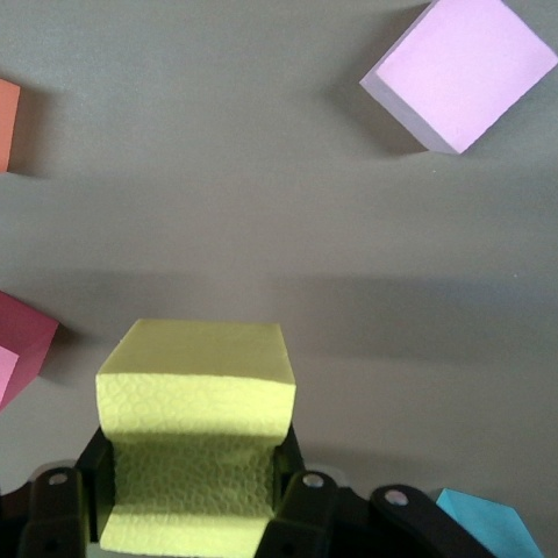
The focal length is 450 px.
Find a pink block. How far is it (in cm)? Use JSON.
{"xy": [466, 61], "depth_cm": 22.1}
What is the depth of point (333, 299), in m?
0.331
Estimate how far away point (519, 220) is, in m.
0.296
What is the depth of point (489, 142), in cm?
28.3
